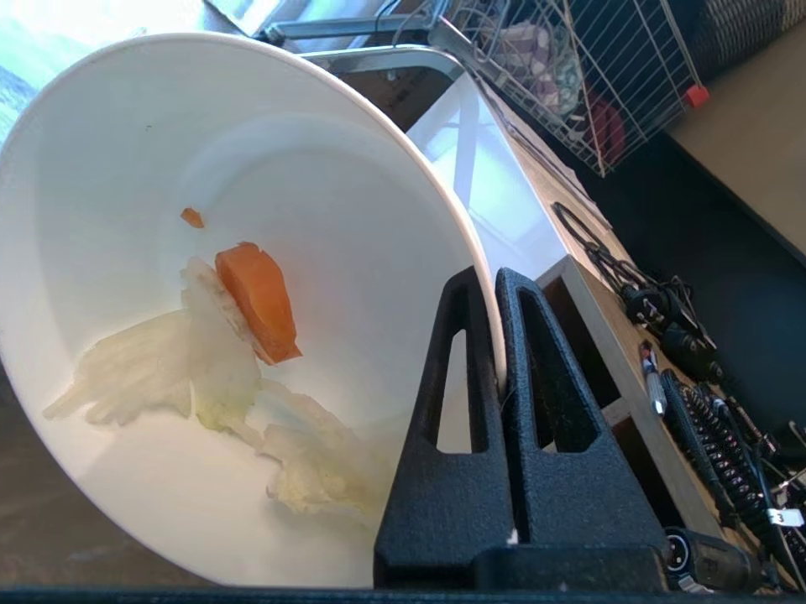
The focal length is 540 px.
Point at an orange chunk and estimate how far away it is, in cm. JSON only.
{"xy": [249, 273], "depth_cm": 15.4}
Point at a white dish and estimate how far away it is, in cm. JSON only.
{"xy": [153, 135], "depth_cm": 13.0}
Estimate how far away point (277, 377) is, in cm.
16.8
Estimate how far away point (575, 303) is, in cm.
52.2
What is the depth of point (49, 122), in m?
0.112
